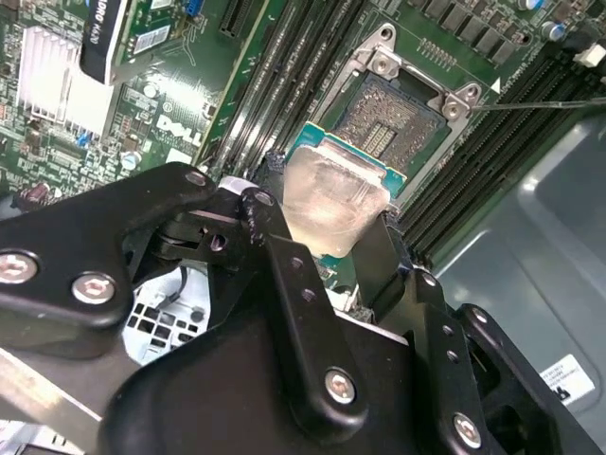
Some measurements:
1. Checking: how far is the spot at pixel (283,102) from my camera right now in metres? Number only.
0.20
2. How far is it from the cpu located at (333,193) over to the spot at pixel (500,349) in metres? Number only.
0.08
3. How much extra distance from the camera does the cpu located at (333,193) have compared with the spot at pixel (37,329) in metres? Number only.
0.09
